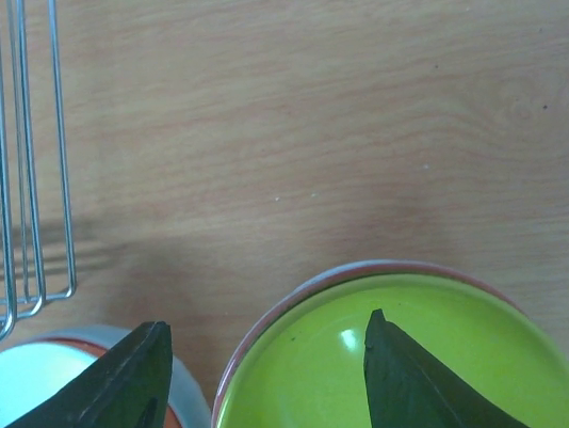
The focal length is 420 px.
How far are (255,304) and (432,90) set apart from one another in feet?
0.470

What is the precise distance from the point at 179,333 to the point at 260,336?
0.109 metres

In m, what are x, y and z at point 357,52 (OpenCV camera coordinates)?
(0.038, -0.085, 0.218)

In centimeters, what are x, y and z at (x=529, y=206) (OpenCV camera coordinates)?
(11.6, -0.4, 20.3)

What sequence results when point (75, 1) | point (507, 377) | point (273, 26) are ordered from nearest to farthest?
point (507, 377) → point (273, 26) → point (75, 1)

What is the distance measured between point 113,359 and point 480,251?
0.602 feet

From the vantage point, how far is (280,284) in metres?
0.223

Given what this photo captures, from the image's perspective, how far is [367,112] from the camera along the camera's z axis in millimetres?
217

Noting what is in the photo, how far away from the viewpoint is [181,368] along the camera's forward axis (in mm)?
192

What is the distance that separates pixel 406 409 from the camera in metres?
0.072

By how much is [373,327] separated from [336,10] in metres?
0.186

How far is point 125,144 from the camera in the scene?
9.48 inches

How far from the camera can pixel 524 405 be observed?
0.143m

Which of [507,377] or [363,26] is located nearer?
[507,377]

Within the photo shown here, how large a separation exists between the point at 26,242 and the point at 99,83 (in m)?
0.108

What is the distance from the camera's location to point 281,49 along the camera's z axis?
22.5cm

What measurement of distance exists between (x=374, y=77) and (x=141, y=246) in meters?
0.158

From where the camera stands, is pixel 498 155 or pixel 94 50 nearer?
pixel 498 155

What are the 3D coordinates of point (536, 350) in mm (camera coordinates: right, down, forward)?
(79, 43, 136)

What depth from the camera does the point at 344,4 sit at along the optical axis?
0.220 metres

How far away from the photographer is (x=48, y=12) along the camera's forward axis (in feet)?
0.826

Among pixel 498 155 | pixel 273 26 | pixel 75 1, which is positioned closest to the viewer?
pixel 498 155
